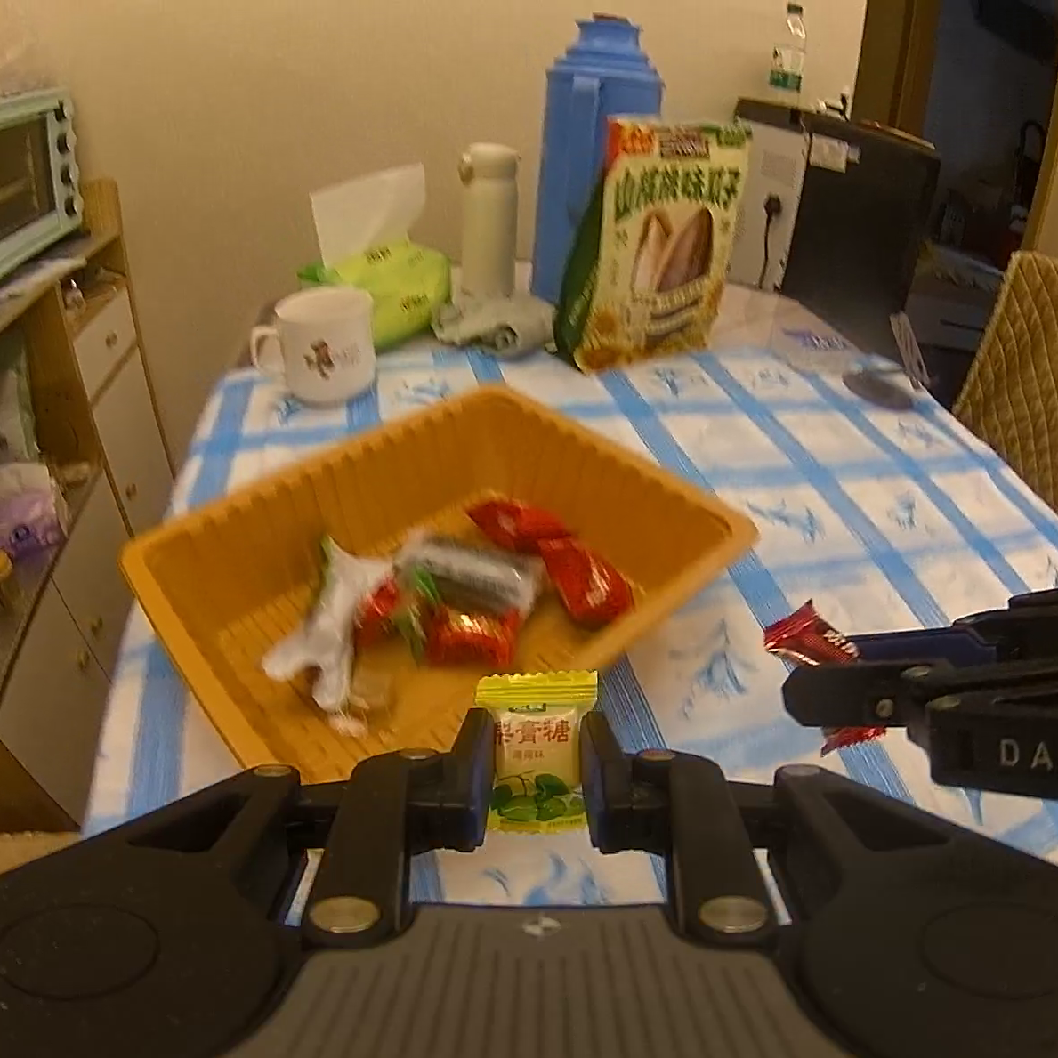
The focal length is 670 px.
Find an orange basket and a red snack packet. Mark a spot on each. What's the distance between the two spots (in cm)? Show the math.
Orange basket: at (223, 580), depth ~ 33.9 cm
Red snack packet: at (593, 592), depth ~ 34.8 cm
Difference in the image plane ~ 20.4 cm
Depth difference = 34.8 - 33.9 = 0.9 cm
Total distance = sqrt(difference in the image plane**2 + depth difference**2) = sqrt(20.4**2 + 0.9**2) = 20.4 cm
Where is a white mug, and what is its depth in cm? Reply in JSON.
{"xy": [322, 331], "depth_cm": 49.1}
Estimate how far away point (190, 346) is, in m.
1.202
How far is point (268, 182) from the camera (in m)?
1.026
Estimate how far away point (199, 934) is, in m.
0.052
